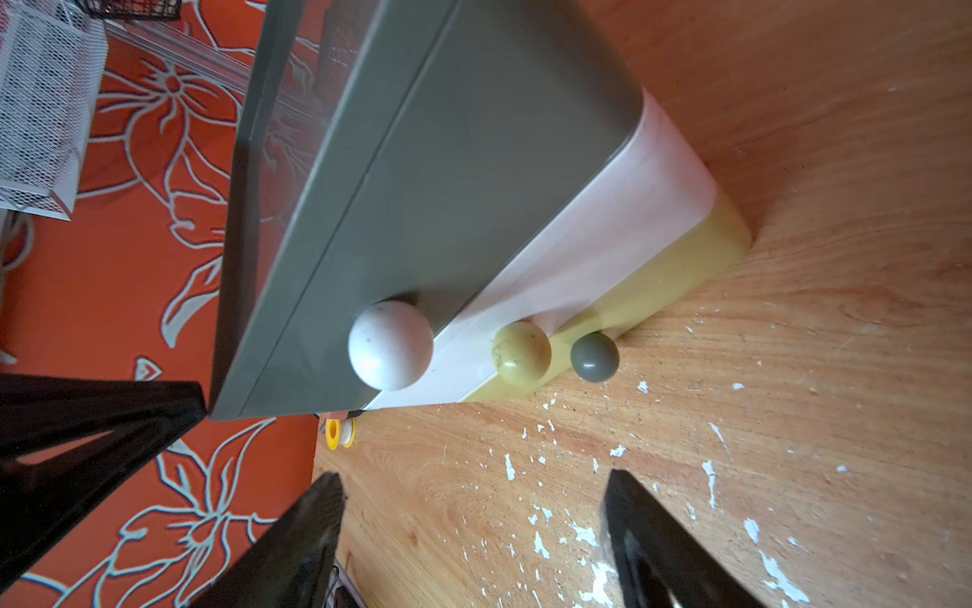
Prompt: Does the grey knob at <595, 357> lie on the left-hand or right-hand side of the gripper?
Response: right

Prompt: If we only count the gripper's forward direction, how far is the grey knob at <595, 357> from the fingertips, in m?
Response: 0.105m

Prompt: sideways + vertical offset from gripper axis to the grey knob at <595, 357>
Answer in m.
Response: right 0.069m, down 0.032m

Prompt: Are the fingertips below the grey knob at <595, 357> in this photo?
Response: yes

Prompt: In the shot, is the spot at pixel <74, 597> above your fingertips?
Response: no

